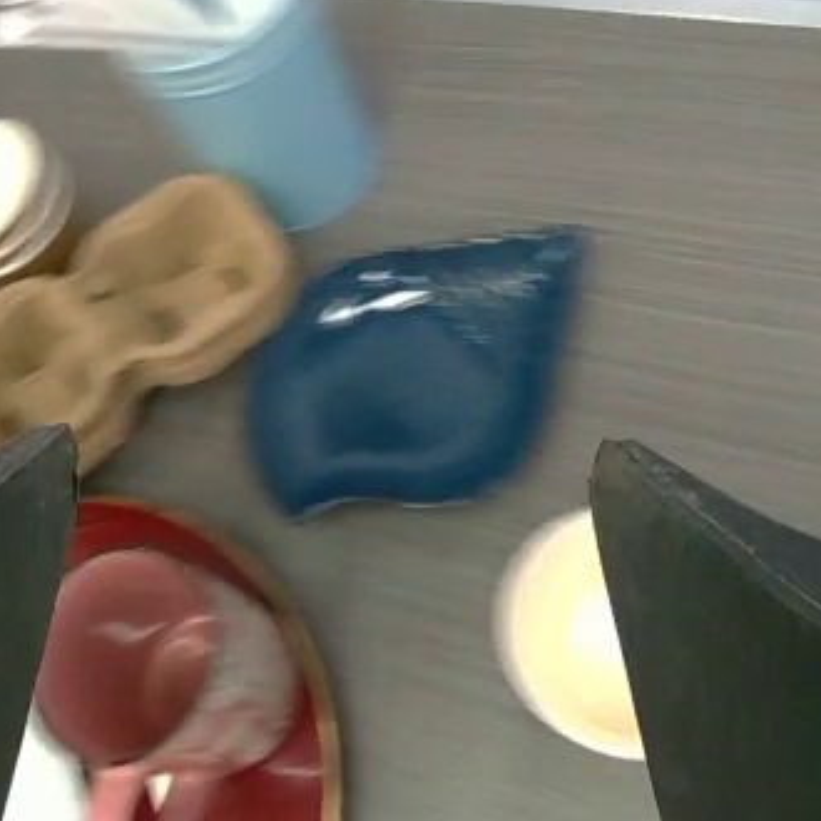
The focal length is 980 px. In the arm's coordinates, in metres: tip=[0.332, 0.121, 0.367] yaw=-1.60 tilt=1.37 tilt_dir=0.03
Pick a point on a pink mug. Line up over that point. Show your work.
Pink mug: pixel (170, 677)
Spot straight below the gripper: (539, 727)
Error right in the picture: about -0.183 m
Error up in the picture: about 0.027 m
Picture right, in the arm's axes = (cos(yaw), sin(yaw)) = (cos(-1.60), sin(-1.60)) = (-0.029, -1.000)
Picture up, in the arm's axes = (-sin(yaw), cos(yaw)) = (1.000, -0.029)
Move = error right * picture right + error up * picture up = -0.183 * (-0.029, -1.000) + 0.027 * (1.000, -0.029) = (0.032, 0.182) m
Goal = tip + move = (0.332, 0.121) + (0.032, 0.182) = (0.364, 0.303) m
Distance to move = sqrt(0.032^2 + 0.182^2) = 0.185 m
Lined up to begin with (within 0.02 m)? 0.185 >= 0.02, so no
